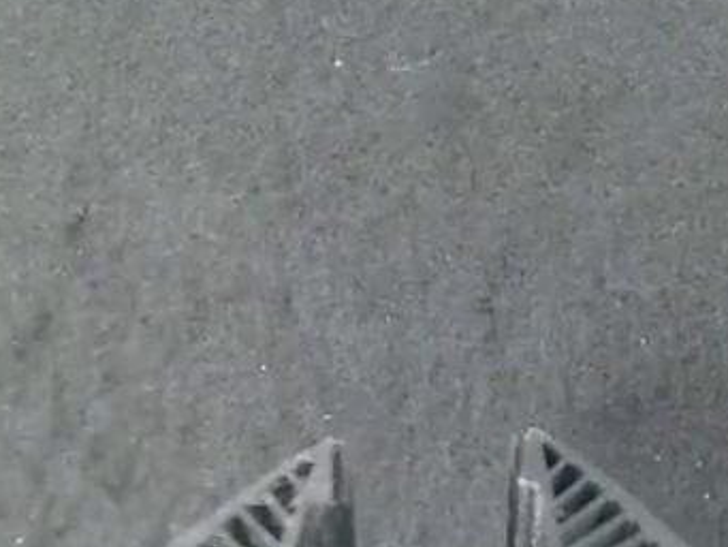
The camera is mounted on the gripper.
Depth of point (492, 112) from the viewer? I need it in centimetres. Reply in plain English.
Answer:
Point (492, 112) sits about 19.4 cm away.
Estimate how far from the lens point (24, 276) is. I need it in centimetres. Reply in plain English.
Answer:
It's about 21.7 cm away.
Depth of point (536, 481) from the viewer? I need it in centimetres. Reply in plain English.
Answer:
I'd say 11.5 cm.
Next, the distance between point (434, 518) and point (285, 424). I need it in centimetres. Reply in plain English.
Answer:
3.5 cm
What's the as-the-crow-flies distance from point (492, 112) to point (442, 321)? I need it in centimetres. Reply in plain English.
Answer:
Looks like 4.4 cm.
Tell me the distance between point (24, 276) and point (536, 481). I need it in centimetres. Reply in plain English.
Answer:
It's about 14.0 cm.
